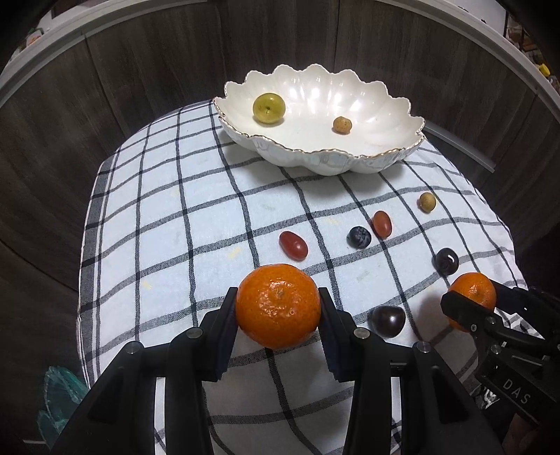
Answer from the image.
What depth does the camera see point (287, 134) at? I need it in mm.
276 millimeters.
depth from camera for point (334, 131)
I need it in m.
0.282 meters.
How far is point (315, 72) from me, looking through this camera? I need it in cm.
30.2 centimeters.
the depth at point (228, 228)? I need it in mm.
206 millimeters.
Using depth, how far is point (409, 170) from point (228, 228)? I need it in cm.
25.0 centimeters.
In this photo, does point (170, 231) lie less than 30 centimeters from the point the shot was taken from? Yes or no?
Yes.
